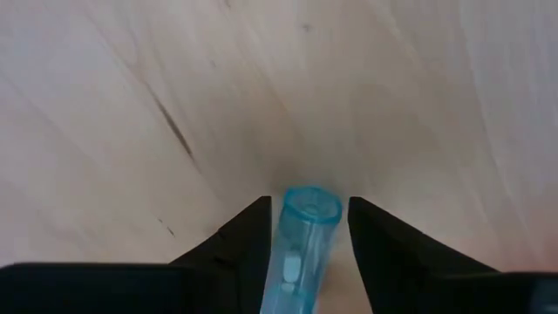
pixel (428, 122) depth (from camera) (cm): 11.2
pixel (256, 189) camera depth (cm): 12.9
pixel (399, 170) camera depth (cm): 11.9
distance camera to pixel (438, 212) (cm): 12.5
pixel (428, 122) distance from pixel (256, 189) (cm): 7.7
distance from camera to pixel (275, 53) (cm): 10.8
